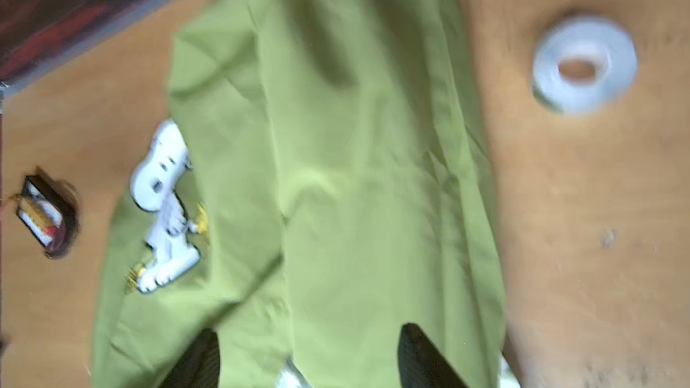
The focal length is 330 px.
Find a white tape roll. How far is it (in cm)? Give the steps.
Location: (588, 38)
Edge pixels: (584, 16), (584, 112)
Size in the image = 112 - 16 = 96 px
True size ≈ 6.0 cm
Distance from the camera = focal length · true size / size in the image = 330 · 6.0 / 96 = 20.6 cm
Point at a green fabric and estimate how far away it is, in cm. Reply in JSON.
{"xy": [326, 100], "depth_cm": 24.0}
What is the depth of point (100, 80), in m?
0.500
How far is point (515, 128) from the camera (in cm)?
25.2
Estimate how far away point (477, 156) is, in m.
0.232
